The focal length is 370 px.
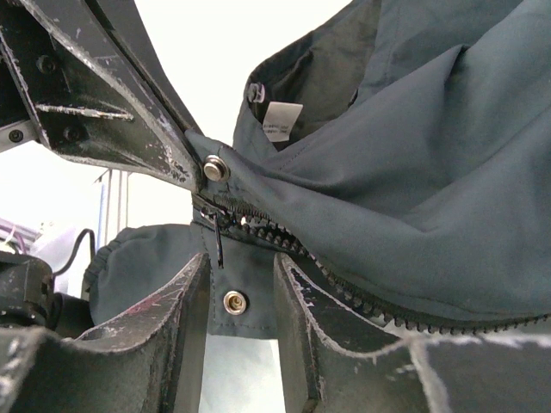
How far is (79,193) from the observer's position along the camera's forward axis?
0.681m

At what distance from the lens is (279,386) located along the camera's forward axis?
254 mm

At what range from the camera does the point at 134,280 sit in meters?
0.394

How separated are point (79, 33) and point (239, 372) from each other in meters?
0.245

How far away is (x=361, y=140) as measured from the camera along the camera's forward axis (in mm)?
155

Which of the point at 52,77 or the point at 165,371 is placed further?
the point at 52,77

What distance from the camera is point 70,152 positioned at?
16.0 centimetres

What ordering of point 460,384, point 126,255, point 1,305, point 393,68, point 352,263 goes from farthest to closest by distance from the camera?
point 126,255 → point 1,305 → point 393,68 → point 352,263 → point 460,384

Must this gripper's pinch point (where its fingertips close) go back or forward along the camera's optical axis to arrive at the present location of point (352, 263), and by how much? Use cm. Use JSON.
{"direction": "back", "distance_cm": 2.7}

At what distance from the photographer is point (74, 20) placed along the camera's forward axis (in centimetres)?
12.5

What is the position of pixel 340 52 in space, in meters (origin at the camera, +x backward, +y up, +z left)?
(-0.403, 0.165, -0.069)

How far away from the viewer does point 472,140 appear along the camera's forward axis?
0.549 ft

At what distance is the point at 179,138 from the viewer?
131mm

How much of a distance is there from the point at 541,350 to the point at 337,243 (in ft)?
0.274

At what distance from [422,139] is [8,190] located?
0.730 m

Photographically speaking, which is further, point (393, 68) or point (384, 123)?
point (393, 68)

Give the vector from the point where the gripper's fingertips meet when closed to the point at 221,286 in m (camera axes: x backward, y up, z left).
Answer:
(-0.008, -0.012, 0.010)

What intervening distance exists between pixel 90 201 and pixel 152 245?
305mm

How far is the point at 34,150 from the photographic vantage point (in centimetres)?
59.7

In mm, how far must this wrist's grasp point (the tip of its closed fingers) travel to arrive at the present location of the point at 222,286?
17

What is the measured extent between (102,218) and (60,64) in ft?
1.552

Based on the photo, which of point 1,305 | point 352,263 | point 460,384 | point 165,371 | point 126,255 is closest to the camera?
point 460,384

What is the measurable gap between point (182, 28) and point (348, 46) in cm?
25.6

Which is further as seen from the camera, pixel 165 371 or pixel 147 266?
pixel 147 266

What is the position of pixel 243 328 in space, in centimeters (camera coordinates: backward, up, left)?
(-15.9, -5.2, 1.4)

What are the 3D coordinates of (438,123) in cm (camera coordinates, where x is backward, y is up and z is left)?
(-16.7, 3.6, -7.1)

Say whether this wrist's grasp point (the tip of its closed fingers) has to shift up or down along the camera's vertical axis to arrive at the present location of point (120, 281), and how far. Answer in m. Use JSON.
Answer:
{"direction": "down", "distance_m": 0.061}
